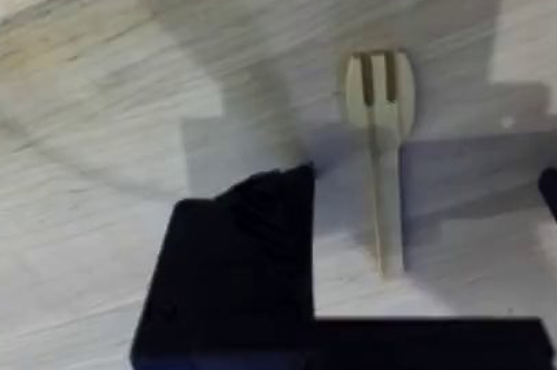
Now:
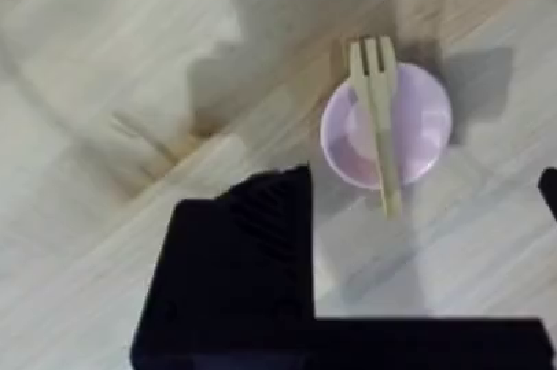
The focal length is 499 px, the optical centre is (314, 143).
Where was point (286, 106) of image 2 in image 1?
out of view
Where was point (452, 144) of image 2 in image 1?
out of view
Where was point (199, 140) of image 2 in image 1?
out of view
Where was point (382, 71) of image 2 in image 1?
moved
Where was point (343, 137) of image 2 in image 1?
out of view
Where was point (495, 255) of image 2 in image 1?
out of view
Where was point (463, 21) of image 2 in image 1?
out of view
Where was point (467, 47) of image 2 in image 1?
out of view
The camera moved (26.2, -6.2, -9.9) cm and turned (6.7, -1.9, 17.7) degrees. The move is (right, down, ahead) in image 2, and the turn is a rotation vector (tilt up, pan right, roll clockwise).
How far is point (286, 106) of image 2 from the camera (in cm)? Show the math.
Match in image 1: out of view, so can't triangulate
Depth by eye: about 29.0 cm
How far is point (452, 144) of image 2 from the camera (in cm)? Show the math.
Match in image 1: out of view, so can't triangulate
Depth by eye: about 31.7 cm
